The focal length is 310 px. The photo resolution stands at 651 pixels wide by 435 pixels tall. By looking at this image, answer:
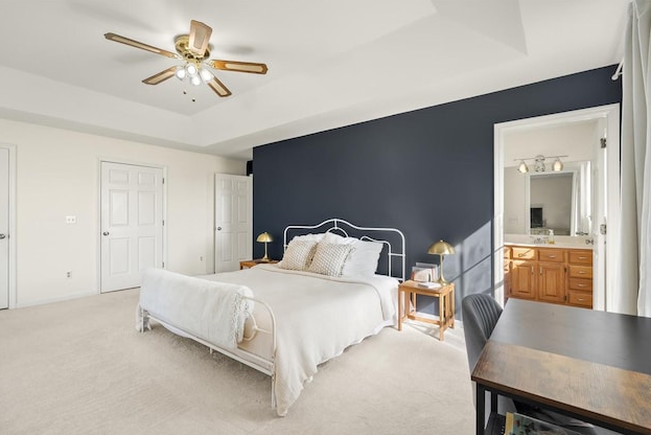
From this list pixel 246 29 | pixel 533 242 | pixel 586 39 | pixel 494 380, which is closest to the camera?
pixel 494 380

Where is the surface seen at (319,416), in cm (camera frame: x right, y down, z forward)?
(-4, 123, 193)

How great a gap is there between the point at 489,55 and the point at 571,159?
283 cm

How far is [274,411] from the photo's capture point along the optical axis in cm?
197

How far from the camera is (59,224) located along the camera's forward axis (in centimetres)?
443

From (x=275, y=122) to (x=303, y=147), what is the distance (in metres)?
0.78

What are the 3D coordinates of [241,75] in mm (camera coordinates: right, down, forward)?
(-998, -1689, 3694)

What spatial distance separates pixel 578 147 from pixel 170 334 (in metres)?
5.66

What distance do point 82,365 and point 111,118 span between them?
11.0ft

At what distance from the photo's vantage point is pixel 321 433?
1781 mm

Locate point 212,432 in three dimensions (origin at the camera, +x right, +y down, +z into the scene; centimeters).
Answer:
(-65, 123, 178)

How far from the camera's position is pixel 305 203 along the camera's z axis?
190 inches

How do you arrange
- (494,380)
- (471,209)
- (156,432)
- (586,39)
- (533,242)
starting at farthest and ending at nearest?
1. (533,242)
2. (471,209)
3. (586,39)
4. (156,432)
5. (494,380)

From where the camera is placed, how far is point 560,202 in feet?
15.0

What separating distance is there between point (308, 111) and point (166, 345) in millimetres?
2938

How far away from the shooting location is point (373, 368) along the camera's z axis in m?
2.51

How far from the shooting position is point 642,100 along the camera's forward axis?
1.64 meters

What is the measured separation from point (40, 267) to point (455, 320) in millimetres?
5457

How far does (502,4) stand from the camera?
2.08 metres

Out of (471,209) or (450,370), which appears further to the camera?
(471,209)

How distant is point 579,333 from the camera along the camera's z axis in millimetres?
1249

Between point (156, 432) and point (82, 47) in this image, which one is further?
point (82, 47)
